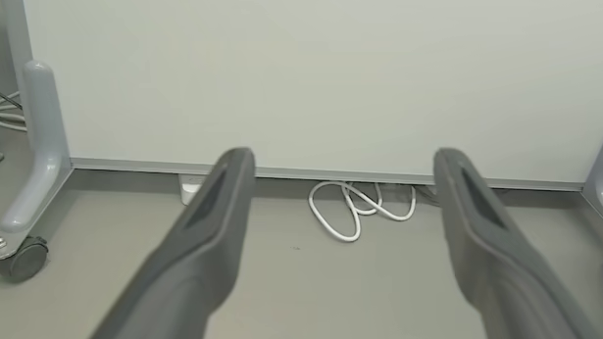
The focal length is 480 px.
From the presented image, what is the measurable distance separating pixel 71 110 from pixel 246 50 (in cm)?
28.8

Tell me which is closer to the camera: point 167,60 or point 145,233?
point 167,60

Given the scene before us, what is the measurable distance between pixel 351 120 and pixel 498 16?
0.278 meters

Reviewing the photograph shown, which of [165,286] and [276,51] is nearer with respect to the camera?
[165,286]

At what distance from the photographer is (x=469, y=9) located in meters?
0.663

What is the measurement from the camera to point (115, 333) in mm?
66

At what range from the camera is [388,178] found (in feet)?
2.763

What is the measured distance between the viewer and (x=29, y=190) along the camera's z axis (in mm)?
744

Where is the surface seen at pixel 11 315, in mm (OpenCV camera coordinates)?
(-367, 185, 666)

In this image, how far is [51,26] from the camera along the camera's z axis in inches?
27.08

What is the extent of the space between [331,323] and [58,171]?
0.480 meters

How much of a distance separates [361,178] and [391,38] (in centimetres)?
26.0

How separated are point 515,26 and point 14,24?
71.6 centimetres

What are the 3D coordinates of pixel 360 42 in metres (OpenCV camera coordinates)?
(0.088, -0.189, 0.696)

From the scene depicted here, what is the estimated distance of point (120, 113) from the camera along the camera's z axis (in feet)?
2.519

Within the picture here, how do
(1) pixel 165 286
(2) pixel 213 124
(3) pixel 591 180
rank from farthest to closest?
(3) pixel 591 180, (2) pixel 213 124, (1) pixel 165 286

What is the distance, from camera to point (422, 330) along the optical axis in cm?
67.6

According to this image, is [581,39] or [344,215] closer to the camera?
[581,39]

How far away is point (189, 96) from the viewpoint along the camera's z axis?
0.750m

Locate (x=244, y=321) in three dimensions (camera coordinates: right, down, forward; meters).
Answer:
(-0.074, 0.204, 0.677)

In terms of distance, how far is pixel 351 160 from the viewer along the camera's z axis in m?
0.820

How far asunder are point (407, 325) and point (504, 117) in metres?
0.373

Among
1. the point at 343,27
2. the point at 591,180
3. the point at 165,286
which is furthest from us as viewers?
the point at 591,180
